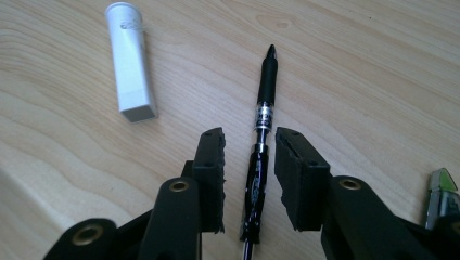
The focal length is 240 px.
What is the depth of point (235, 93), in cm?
17.1
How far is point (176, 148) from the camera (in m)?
0.153
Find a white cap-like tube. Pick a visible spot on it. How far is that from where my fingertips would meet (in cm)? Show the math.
Where the fingertips would meet: pixel (248, 143), depth ~ 11.2 cm
White cap-like tube: pixel (124, 16), depth ~ 16.8 cm
Ahead = object depth - fingertip depth = 16.8 - 11.2 = 5.6 cm
Right of the fingertips ~ -8.4 cm
Down from the fingertips ~ -8.8 cm
Total distance = sqrt(ahead**2 + right**2 + down**2) = sqrt(5.6**2 + (-8.4)**2 + (-8.8)**2) = 13.4 cm
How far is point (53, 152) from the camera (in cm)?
15.2
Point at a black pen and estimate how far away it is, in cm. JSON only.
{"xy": [254, 195], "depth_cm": 13.6}
